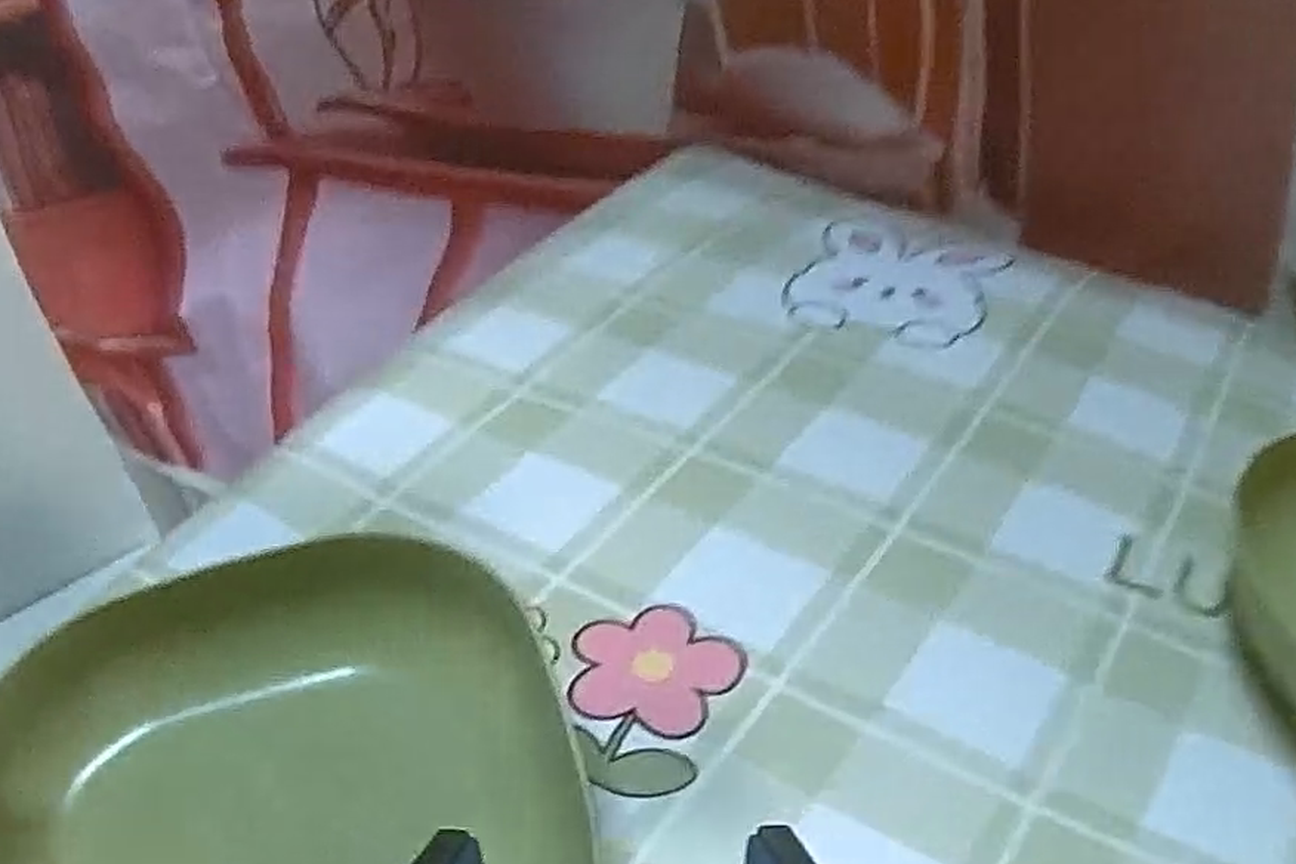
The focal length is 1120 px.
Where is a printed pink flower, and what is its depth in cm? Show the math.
Position in the image: (650, 670)
Edge pixels: (572, 648), (732, 686)
Size in the image = √((732 − 572)² + (686 − 648)²) = 164 px
Physical size ≈ 4.2 cm
Distance from the camera = focal length × physical size ÷ size in the image = 1120 × 4.2 ÷ 164 = 28.7 cm
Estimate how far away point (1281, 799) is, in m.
0.221
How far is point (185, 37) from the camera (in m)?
0.561
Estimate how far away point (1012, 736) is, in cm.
24.5
